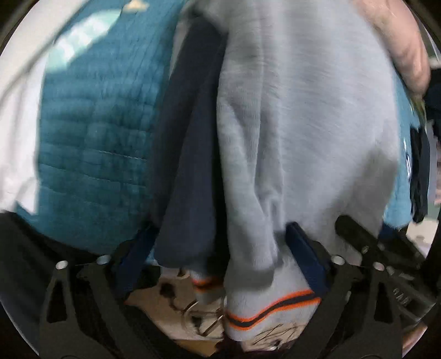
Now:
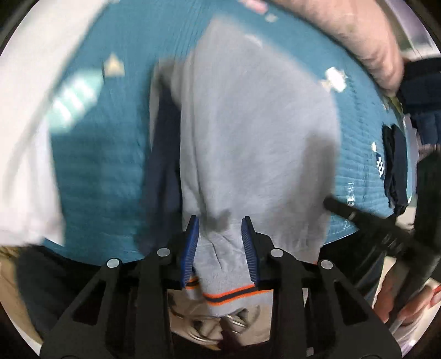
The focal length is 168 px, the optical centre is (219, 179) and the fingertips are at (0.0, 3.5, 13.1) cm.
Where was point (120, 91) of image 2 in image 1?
[140, 22]
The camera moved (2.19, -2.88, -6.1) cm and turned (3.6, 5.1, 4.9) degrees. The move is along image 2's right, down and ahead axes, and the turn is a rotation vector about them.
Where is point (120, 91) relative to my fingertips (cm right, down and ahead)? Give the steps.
Match in image 1: (140, 22)
Lens distortion: too large to triangulate
Depth ≈ 15.2 cm
Right of the camera ≈ -11.6 cm
Down from the camera ≈ -10.3 cm
Offset = (right, down, depth) − fingertips = (-11.6, -10.3, 15.2) − (0.0, 3.5, 13.1) = (-11.6, -13.8, 2.1) cm
Would the fingertips close on that exact spot? no
